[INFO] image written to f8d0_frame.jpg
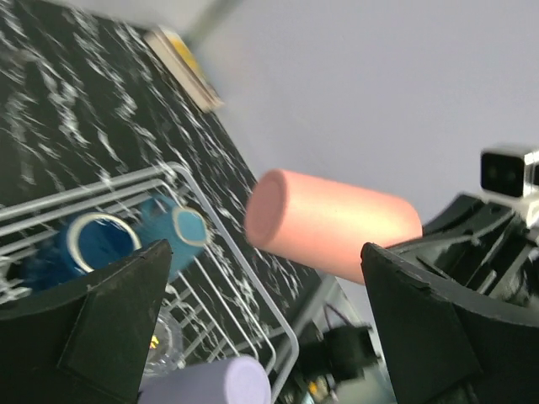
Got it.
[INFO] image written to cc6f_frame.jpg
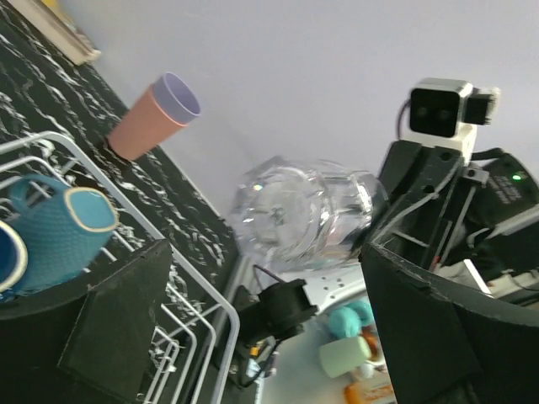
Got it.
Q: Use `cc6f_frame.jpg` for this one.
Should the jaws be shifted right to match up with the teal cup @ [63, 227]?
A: no
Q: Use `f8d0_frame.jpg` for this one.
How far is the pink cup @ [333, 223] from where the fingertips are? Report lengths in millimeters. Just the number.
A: 99
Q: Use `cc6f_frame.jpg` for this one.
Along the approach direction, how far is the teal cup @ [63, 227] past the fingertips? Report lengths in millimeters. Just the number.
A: 87
